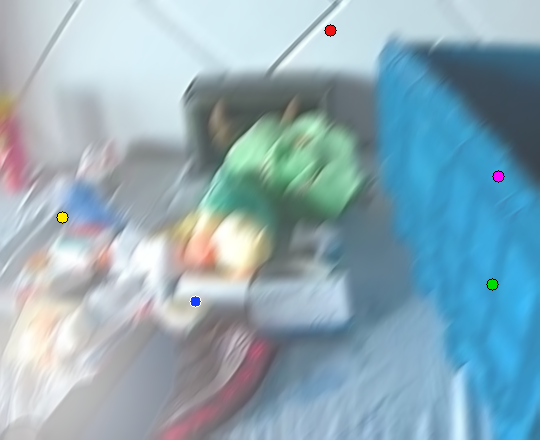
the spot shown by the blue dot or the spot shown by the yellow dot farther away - The spot shown by the yellow dot
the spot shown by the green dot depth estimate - 0.335 meters
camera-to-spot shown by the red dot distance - 0.921 meters
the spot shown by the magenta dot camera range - 0.332 meters
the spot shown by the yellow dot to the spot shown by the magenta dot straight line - 0.800 meters
